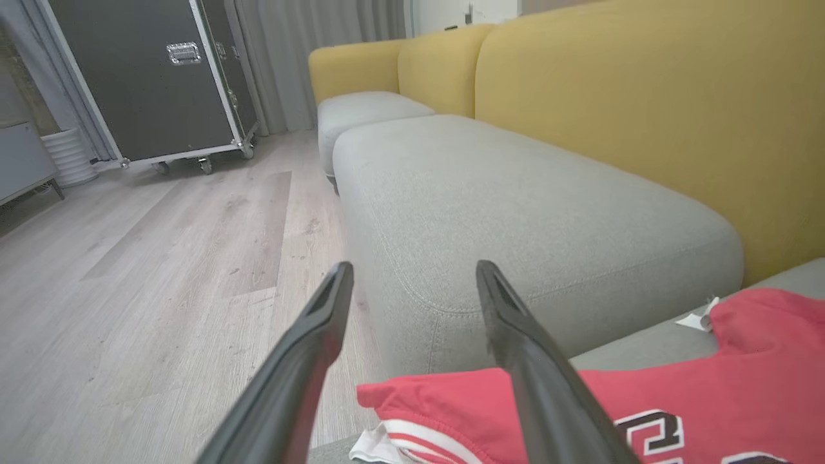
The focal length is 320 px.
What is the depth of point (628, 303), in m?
0.400
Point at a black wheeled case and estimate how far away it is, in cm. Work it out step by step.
Position in the image: (148, 77)
Edges: (87, 101), (220, 48)
Span in the image = sqrt((220 - 87)^2 + (101 - 48)^2) = 143 px
Actual span ≈ 75.5 cm
Depth = focal length * actual span / span in the image = 320 * 75.5 / 143 = 169.0 cm
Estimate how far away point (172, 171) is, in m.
2.100
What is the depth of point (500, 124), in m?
1.150
